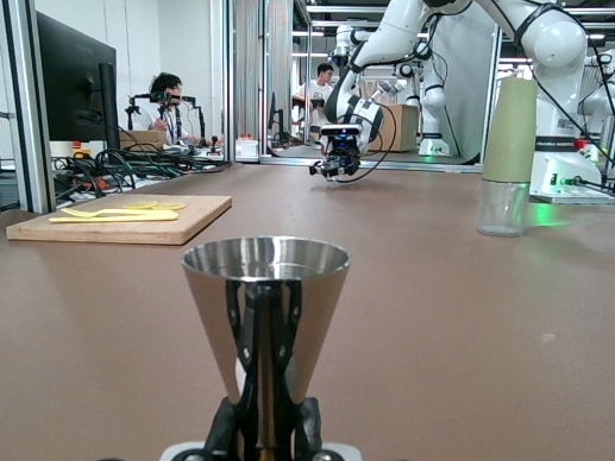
* **jigger (x, y):** (265,300)
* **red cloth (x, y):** Red cloth not visible
